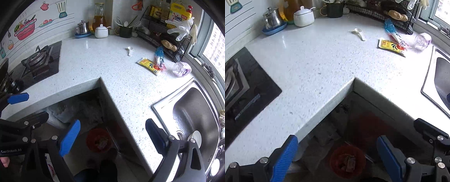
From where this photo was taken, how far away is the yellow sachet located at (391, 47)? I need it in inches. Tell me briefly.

It's about 13.3 inches away.

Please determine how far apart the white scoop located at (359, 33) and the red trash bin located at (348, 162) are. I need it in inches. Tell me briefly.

Roughly 30.2 inches.

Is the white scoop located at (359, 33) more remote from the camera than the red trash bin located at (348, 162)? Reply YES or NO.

NO

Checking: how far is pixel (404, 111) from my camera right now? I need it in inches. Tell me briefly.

Approximately 8.2 inches.

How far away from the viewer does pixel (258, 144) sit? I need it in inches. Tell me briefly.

It's roughly 6.7 inches from the lens.

